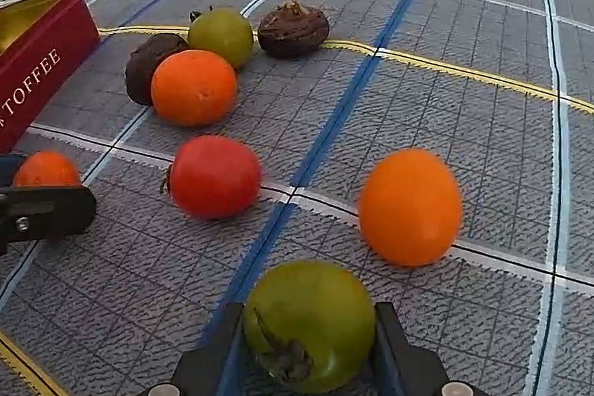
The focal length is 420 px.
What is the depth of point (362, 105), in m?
0.190
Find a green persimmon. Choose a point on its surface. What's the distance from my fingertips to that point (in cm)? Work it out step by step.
Where the fingertips would meet: at (310, 323), depth ~ 12.9 cm
Green persimmon: at (308, 325), depth ~ 9.6 cm
Forward = object depth - fingertip depth = 9.6 - 12.9 = -3.3 cm
Right of the fingertips ~ -0.1 cm
Down from the fingertips ~ -0.9 cm
Total distance = sqrt(forward**2 + right**2 + down**2) = sqrt((-3.3)**2 + (-0.1)**2 + (-0.9)**2) = 3.4 cm
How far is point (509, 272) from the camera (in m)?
0.132
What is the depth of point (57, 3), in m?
0.224
